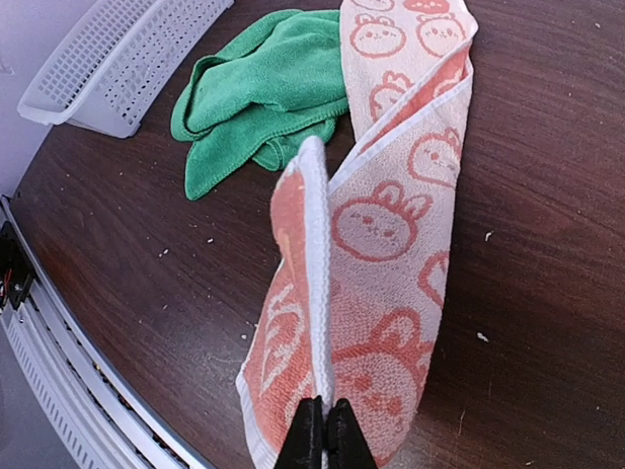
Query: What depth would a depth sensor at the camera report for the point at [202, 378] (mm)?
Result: 244 millimetres
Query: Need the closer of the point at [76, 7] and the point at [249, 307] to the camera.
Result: the point at [249, 307]
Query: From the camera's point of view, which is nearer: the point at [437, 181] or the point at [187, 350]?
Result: the point at [437, 181]
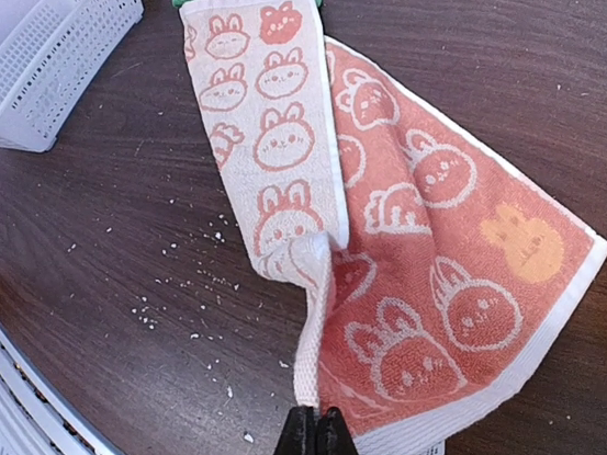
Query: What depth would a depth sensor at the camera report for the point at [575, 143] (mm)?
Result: 217 millimetres
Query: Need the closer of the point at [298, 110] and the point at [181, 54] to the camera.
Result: the point at [298, 110]
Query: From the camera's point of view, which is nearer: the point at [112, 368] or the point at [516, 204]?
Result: the point at [516, 204]
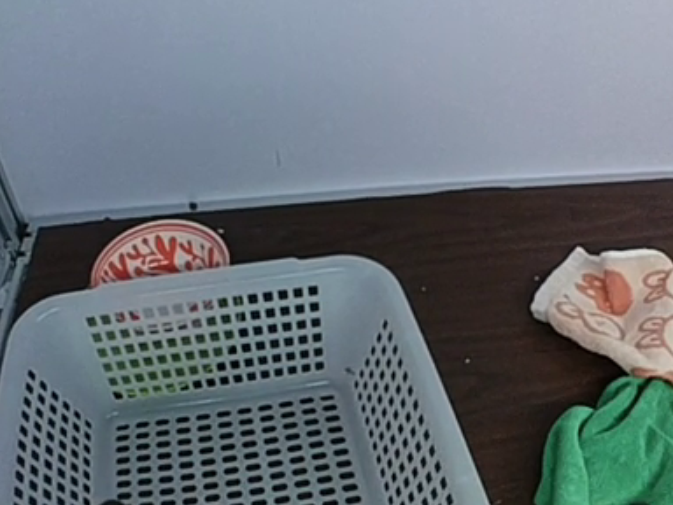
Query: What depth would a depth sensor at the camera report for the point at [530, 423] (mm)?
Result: 426 millimetres
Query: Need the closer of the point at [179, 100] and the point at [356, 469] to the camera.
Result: the point at [356, 469]
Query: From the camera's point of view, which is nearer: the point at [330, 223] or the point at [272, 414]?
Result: the point at [272, 414]
